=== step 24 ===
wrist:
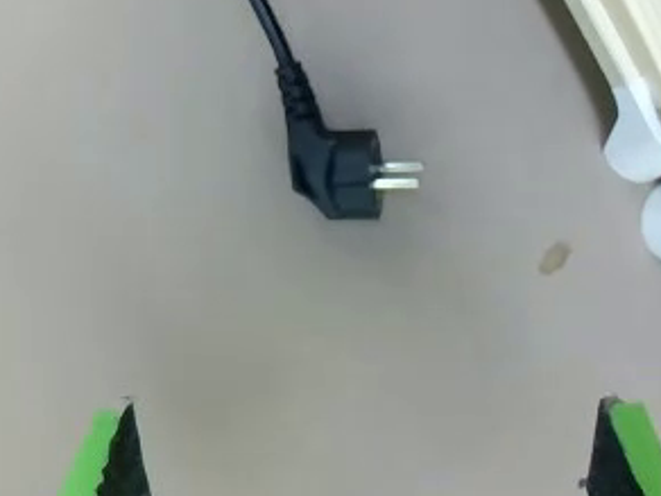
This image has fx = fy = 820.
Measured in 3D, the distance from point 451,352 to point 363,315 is 1.6 inches.
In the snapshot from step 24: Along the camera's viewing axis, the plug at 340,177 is 12.4 inches out.
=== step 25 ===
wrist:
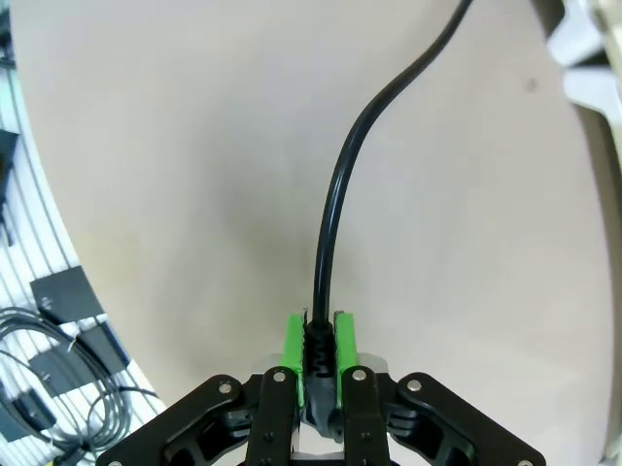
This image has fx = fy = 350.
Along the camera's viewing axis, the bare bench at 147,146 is 7.7 inches out.
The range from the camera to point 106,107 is 7.4 inches.
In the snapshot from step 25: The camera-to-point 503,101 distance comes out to 8.6 inches.
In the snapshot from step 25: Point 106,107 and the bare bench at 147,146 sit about 1.6 inches from each other.
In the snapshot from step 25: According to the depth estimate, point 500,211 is 9.1 inches from the camera.
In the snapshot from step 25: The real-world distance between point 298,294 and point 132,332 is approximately 4.6 inches.
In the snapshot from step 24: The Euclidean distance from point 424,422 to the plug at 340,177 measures 4.6 inches.
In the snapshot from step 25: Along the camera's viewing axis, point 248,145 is 8.0 inches out.
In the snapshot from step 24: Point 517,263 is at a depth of 13.7 inches.
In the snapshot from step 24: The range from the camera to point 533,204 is 13.6 inches.
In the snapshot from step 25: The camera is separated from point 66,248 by 12.9 inches.
